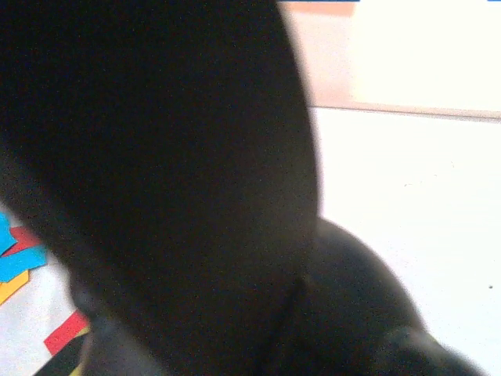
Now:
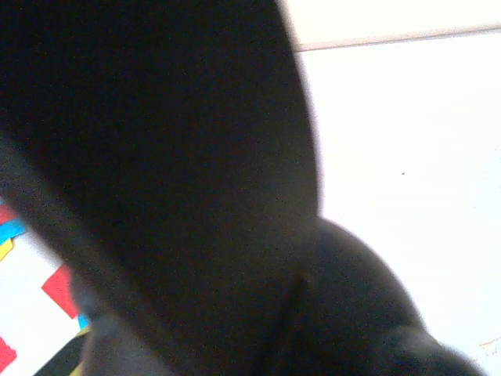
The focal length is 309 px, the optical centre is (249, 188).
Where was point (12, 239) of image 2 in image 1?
[29, 271]
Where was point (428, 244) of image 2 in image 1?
out of view
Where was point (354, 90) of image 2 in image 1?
[431, 169]
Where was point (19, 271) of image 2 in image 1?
[29, 312]
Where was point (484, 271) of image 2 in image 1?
out of view
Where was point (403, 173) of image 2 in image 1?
[491, 287]
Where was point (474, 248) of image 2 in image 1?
out of view
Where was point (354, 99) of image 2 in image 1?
[431, 180]
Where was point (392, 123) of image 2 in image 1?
[476, 218]
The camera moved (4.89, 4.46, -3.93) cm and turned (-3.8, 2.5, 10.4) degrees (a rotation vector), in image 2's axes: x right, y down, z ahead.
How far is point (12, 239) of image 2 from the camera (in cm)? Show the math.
In image 1: (29, 271)
Lens distortion: small
Corrected for the turn = (29, 271) rotated by (3.8, -2.5, -10.4) degrees = (30, 291)
Parallax in y = 291 - 239 = 52 px
Pixels from centre = 291 - 188 = 103 px
Depth = (focal length * move down - pixels from centre * move ahead) / parallax = (309 * 4.46 - 103 * (-3.93)) / 52 = (1378.14 - (-404.79)) / 52 = 1782.93 / 52 = 34.3 cm
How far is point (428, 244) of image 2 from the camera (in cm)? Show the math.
In image 1: out of view, so can't triangulate
Estimated depth ≈ 27.2 cm
